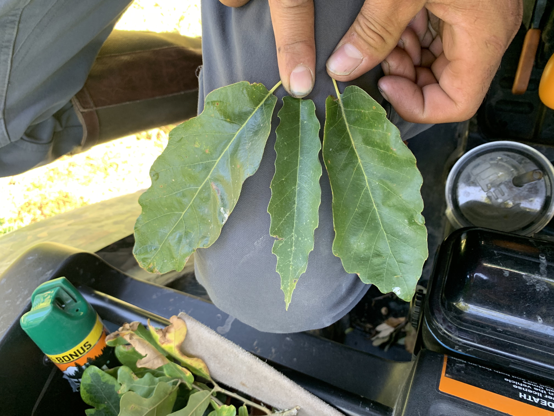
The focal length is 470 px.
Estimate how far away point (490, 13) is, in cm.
33.4
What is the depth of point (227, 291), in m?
0.420
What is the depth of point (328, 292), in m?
0.402
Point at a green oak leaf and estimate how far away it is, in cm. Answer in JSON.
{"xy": [373, 195], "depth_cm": 31.7}
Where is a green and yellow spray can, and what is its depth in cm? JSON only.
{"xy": [66, 329], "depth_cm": 38.8}
